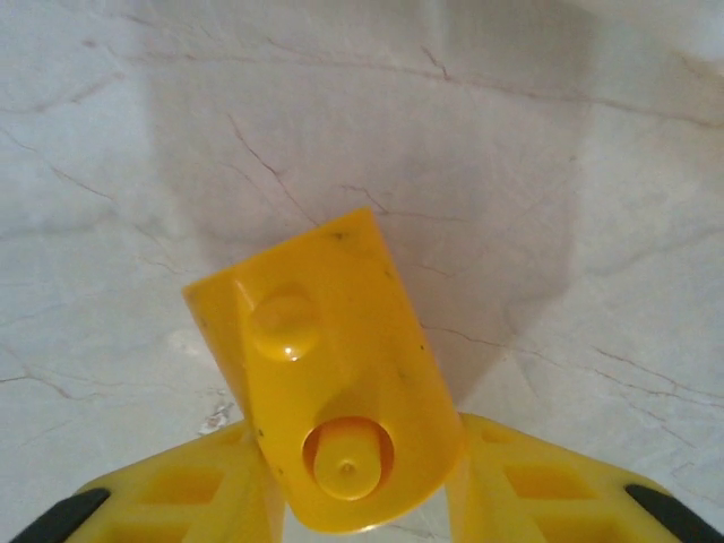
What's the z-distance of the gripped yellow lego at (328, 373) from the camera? It's about 0.069 meters away.
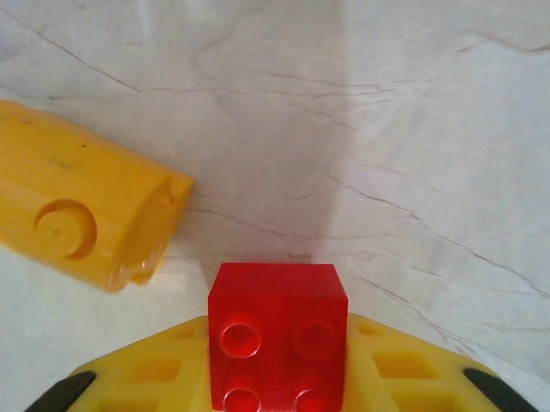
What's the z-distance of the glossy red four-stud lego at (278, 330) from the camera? It's about 0.075 meters away.
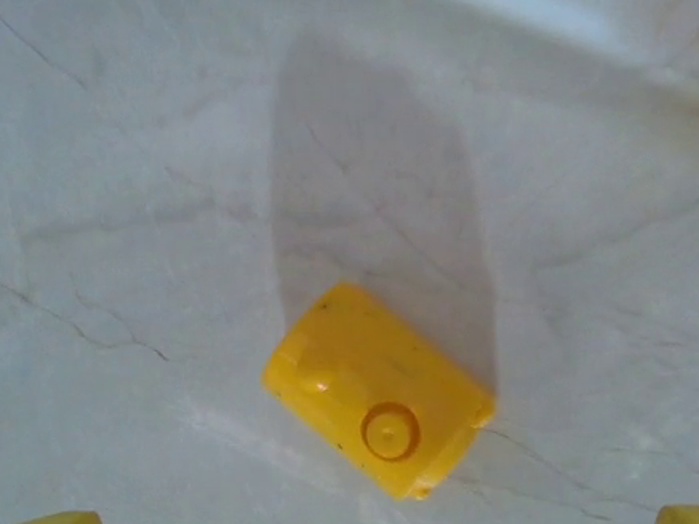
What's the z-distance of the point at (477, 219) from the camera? It's about 0.158 meters away.
